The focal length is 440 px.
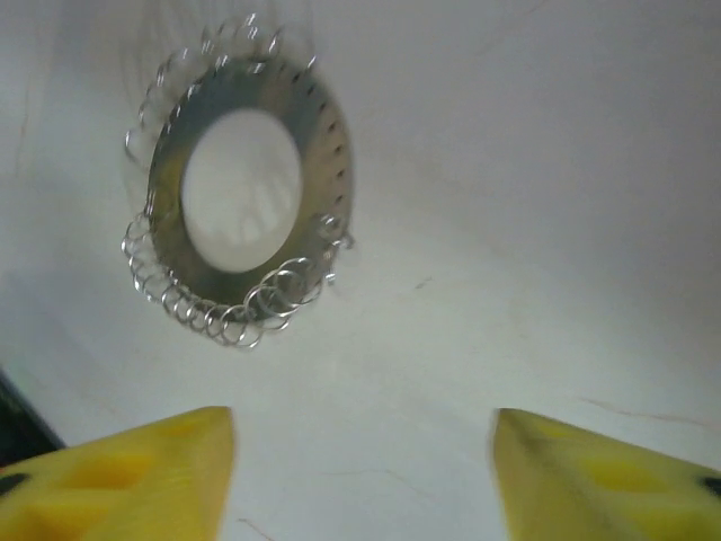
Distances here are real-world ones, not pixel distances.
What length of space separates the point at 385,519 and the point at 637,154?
7.03 inches

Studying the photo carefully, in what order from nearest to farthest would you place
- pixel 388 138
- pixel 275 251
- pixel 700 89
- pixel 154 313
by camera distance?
1. pixel 700 89
2. pixel 388 138
3. pixel 275 251
4. pixel 154 313

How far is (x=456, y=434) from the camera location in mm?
181

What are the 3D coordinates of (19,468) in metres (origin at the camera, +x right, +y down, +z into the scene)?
(-0.052, 0.030, 0.067)

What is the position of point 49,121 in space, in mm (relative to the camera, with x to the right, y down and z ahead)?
(-230, -111, 325)

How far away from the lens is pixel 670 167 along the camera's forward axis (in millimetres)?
144

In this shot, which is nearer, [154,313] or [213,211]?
[213,211]

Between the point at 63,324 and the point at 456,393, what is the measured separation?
292 millimetres

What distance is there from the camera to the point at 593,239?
15.6 cm

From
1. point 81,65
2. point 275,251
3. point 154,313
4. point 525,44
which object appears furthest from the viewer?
point 81,65

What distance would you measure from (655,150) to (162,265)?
0.250 metres

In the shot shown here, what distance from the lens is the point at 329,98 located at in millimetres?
207

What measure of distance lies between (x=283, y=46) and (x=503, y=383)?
0.616 ft

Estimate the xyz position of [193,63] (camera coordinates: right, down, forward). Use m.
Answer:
(-0.094, -0.118, 0.250)

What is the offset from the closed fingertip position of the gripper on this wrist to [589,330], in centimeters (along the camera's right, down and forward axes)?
(8.1, -1.2, 6.3)

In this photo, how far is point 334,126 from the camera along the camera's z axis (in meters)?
0.206

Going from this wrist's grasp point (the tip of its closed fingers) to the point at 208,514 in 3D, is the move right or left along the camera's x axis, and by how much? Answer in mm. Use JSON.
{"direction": "left", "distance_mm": 29}

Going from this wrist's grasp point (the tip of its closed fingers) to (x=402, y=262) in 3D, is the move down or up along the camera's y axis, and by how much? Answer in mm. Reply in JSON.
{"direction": "up", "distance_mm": 37}

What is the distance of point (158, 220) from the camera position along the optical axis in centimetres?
26.4

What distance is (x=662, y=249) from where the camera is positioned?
146 mm

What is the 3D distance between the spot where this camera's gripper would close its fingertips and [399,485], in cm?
11.9

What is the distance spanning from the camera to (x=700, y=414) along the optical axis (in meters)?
0.142

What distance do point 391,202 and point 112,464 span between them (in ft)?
0.479

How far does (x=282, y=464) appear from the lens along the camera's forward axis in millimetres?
226

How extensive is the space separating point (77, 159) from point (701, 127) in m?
0.352

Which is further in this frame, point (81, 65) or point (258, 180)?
point (81, 65)
